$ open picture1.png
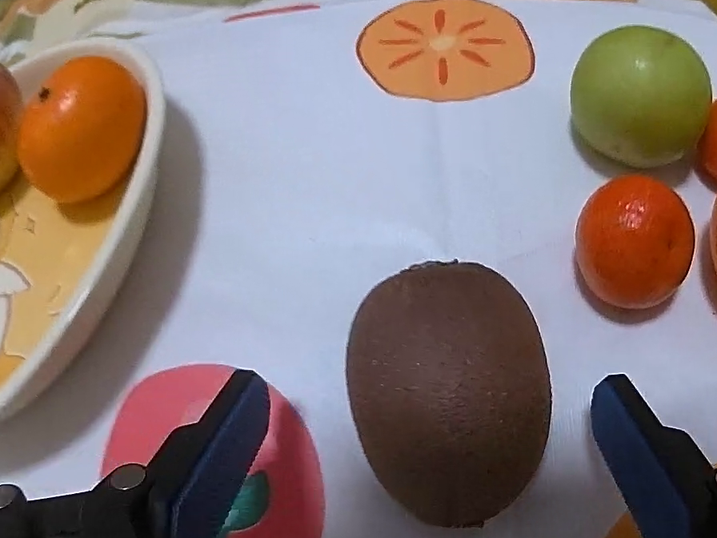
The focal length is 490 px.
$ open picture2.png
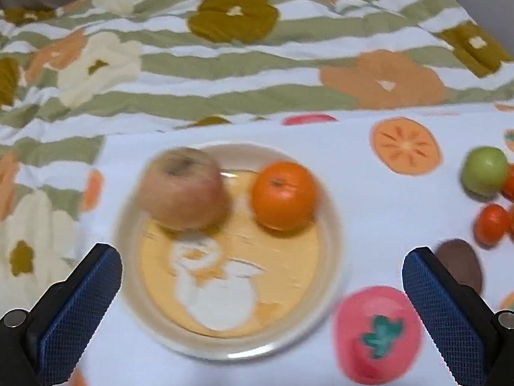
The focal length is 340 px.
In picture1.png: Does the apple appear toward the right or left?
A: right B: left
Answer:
A
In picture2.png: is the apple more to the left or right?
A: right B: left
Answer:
A
